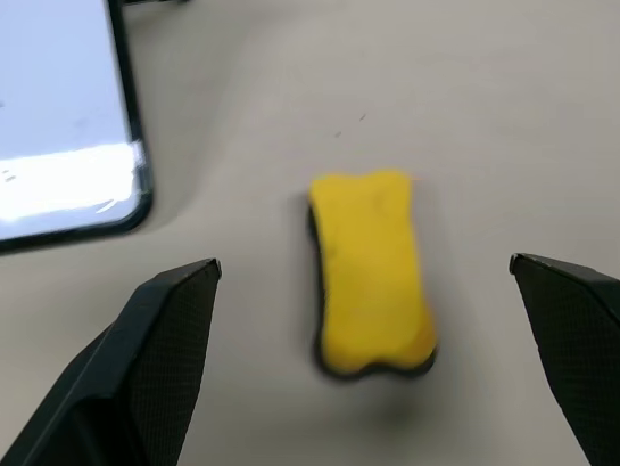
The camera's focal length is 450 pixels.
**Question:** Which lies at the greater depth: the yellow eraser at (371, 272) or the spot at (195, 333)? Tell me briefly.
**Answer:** Probably the yellow eraser at (371, 272).

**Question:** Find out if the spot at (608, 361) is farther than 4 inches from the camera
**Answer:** no

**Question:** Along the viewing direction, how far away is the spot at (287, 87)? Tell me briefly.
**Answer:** Somewhere near 7.6 inches.

